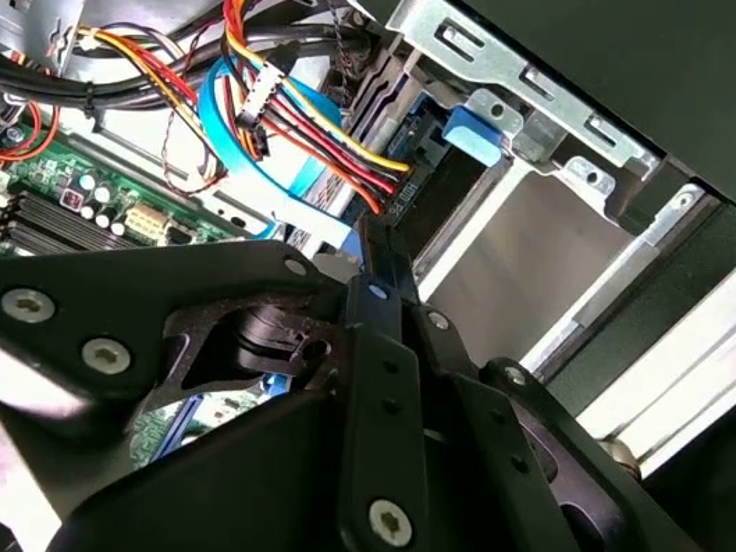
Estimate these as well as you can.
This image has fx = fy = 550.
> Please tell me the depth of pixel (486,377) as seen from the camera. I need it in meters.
around 0.120 meters
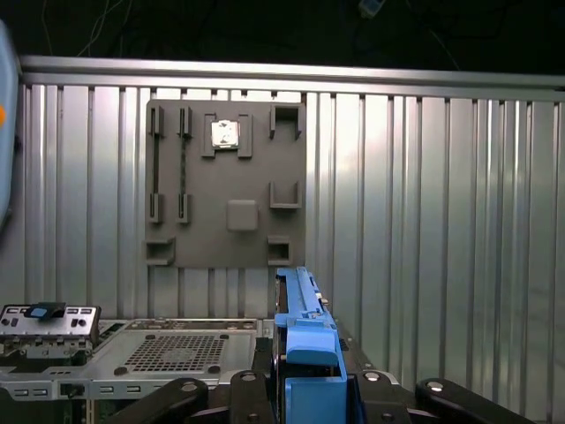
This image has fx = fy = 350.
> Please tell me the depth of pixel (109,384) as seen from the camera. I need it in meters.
around 0.286 meters
